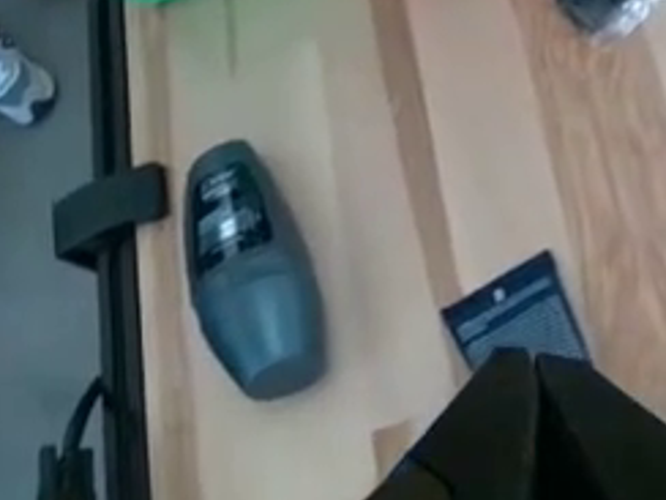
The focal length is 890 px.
Operator: Which one's further back, the spot at [17, 345] or the spot at [323, 342]?
Options: the spot at [17, 345] | the spot at [323, 342]
Robot: the spot at [17, 345]
Operator: Which one's further back, the spot at [214, 326] or the spot at [83, 56]?
Options: the spot at [83, 56] | the spot at [214, 326]
Robot: the spot at [83, 56]
Operator: Which one's further back, the spot at [541, 271] or the spot at [72, 244]?
Options: the spot at [72, 244] | the spot at [541, 271]
Robot: the spot at [72, 244]
Operator: What's the as-the-crow-flies distance from the spot at [383, 280] to the spot at [83, 56]?
Options: 305 cm | 646 cm | 144 cm
Robot: 144 cm
Operator: Depth estimate for the spot at [383, 280], please.
Options: 34 cm | 121 cm | 52 cm | 79 cm
Robot: 34 cm
